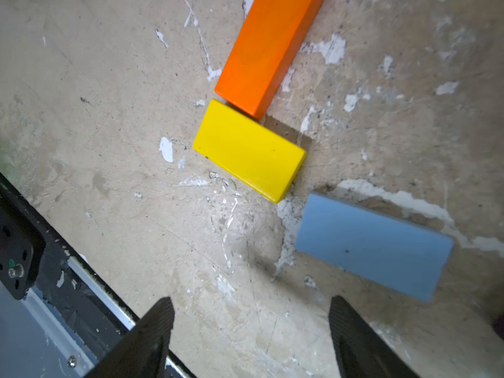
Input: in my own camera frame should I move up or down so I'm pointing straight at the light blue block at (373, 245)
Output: up
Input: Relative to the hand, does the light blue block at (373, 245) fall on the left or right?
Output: right
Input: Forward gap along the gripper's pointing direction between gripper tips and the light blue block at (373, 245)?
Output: 0.6 in
